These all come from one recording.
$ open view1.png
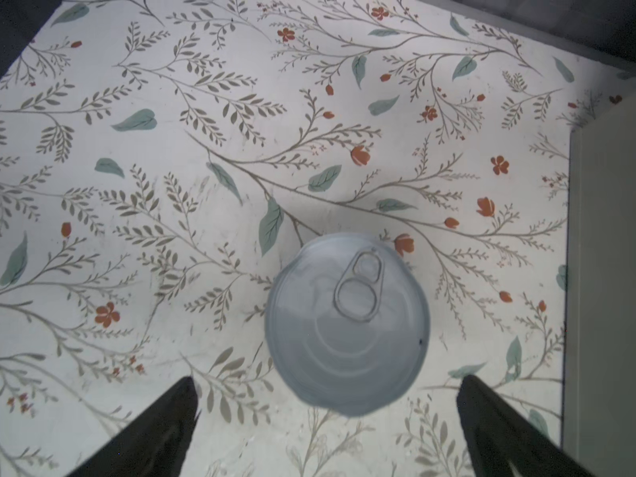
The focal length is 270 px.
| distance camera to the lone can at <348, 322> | 12.1 cm |
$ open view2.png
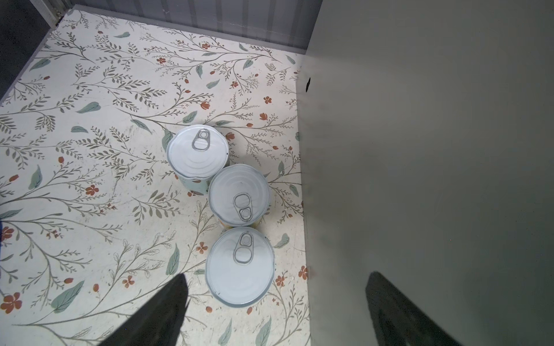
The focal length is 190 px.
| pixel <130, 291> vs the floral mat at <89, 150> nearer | Pixel <130, 291> |
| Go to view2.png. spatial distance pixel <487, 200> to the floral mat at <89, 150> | 41.6 cm |
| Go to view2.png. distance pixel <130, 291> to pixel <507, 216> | 32.7 cm |
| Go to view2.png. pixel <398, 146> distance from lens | 12.8 cm |
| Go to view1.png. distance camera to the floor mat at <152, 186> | 19.8 cm |
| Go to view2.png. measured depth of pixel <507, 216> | 7.3 cm |
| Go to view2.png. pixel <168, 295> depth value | 7.8 cm |
